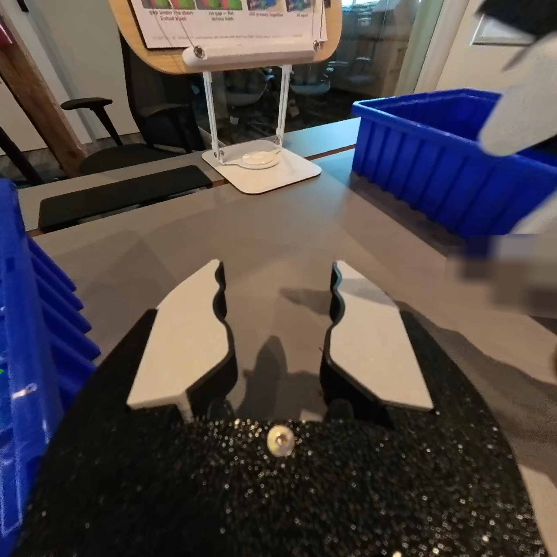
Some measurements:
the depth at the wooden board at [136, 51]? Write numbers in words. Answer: Twenty-eight centimetres.
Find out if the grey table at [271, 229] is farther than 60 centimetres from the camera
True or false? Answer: False.
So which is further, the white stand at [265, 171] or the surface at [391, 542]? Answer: The white stand at [265, 171].
